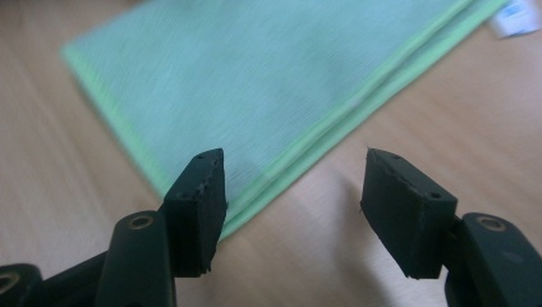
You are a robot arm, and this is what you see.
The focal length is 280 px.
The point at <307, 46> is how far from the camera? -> 14.5 cm.
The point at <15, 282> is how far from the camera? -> 5.0 cm.
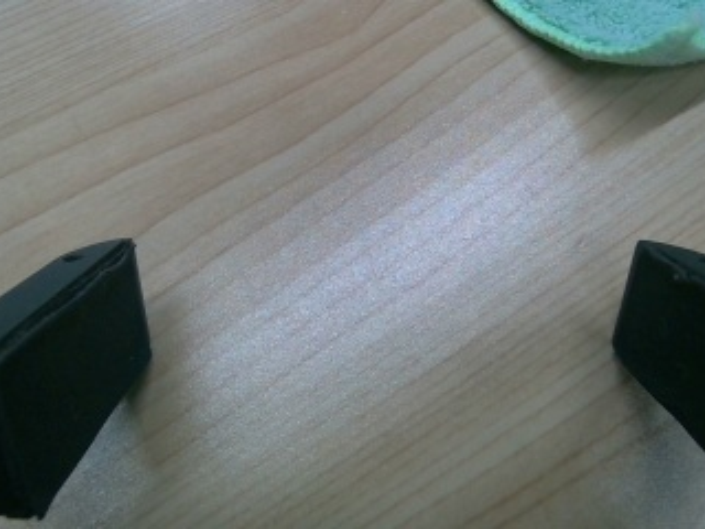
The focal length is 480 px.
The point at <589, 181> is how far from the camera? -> 11.3 cm.
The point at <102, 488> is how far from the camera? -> 8.7 cm.
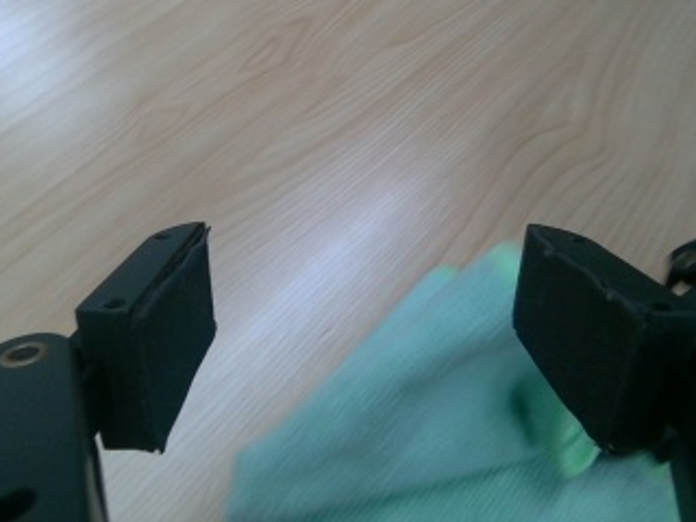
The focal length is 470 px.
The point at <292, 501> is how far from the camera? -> 16.9 cm.
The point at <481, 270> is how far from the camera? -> 21.8 cm.
